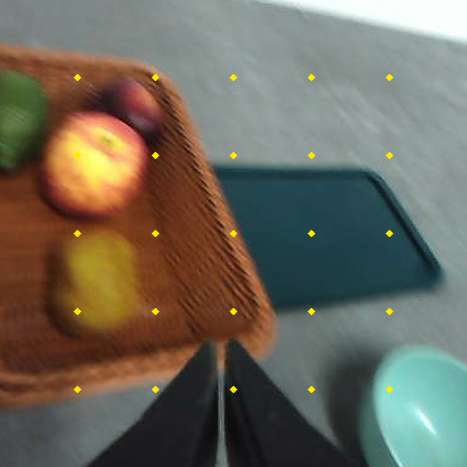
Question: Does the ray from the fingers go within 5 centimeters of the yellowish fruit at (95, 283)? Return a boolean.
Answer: false

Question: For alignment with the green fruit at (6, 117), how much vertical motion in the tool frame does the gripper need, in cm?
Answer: 0.3 up

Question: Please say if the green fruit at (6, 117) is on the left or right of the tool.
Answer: left

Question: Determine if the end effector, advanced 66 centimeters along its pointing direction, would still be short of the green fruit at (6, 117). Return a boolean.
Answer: false

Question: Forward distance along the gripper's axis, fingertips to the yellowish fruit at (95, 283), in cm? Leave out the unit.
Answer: 19.9

